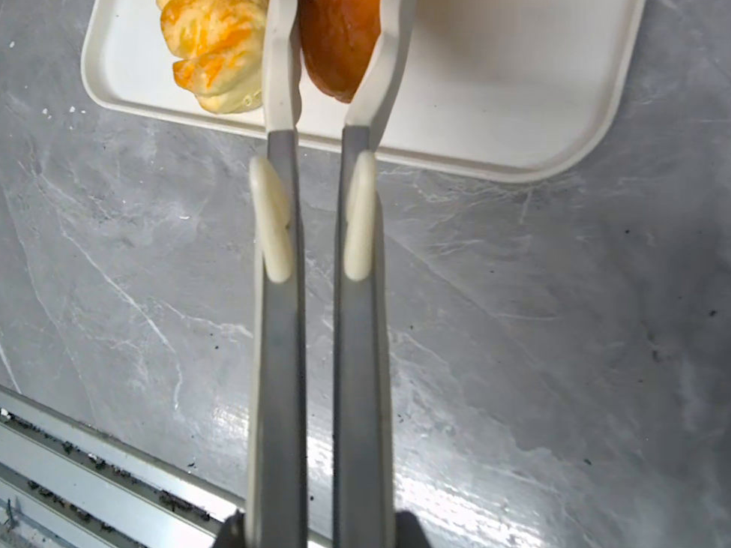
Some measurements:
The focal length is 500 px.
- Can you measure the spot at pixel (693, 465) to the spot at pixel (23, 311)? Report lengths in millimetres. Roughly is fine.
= 371
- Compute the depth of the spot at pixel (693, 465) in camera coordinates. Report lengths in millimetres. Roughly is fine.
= 199
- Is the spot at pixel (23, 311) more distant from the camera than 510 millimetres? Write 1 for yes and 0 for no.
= 0
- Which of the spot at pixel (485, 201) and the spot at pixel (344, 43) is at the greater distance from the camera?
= spot at pixel (485, 201)
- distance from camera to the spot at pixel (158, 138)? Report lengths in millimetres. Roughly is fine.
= 295
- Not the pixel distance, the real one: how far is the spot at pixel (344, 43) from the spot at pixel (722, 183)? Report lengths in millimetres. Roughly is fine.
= 152
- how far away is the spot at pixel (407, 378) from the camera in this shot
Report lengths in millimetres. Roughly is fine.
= 234
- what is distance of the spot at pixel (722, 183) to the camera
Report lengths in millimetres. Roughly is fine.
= 203
